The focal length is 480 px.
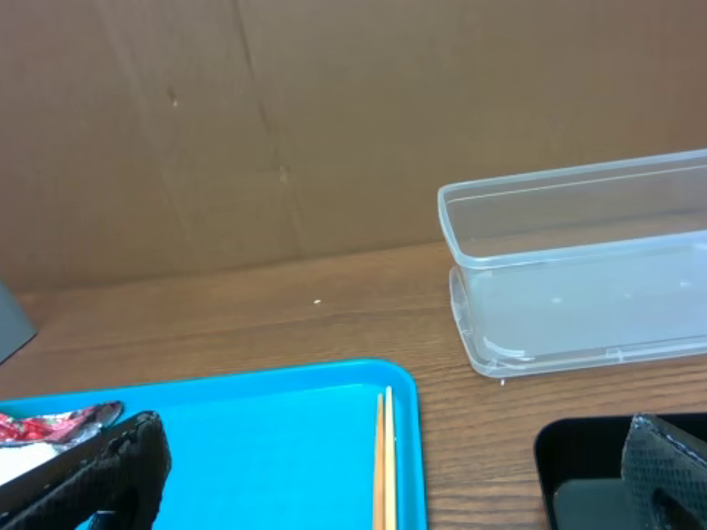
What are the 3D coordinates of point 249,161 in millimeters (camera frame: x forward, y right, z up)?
(601, -126, 128)

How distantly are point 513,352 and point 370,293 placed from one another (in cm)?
20.2

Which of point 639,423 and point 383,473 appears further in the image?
point 383,473

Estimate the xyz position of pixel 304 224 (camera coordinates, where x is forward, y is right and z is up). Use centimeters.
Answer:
(63.5, -6.3, 5.3)

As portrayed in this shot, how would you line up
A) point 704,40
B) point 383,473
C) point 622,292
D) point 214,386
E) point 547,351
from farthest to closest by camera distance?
point 704,40, point 214,386, point 547,351, point 622,292, point 383,473

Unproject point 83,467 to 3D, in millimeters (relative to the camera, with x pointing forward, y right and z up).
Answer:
(74, -40, -30)

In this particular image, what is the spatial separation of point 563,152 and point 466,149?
0.390 ft

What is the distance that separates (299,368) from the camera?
0.407 m

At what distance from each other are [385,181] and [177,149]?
0.257 meters

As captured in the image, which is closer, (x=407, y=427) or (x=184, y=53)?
(x=407, y=427)

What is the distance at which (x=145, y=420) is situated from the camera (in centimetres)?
9.2

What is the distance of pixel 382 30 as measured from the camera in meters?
0.517

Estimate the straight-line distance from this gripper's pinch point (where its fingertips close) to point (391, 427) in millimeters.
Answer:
260

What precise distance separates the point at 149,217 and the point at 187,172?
3.41 inches

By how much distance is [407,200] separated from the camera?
0.608m

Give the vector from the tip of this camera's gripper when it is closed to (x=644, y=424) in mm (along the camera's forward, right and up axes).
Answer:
(-10, 46, 5)

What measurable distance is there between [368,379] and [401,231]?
27.6 cm

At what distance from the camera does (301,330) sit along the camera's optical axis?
1.617ft

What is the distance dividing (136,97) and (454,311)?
44.0cm

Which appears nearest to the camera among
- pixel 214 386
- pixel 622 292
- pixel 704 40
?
pixel 622 292

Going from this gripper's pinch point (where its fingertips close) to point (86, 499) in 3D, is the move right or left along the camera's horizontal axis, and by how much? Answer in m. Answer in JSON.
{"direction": "left", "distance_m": 0.048}

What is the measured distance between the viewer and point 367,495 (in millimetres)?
296

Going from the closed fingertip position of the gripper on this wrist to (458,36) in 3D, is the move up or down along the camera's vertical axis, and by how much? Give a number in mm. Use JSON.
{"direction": "up", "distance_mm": 285}

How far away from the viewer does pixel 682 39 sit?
0.491 metres

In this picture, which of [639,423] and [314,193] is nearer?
[639,423]

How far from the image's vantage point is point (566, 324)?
352 millimetres

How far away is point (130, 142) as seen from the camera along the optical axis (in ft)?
1.978
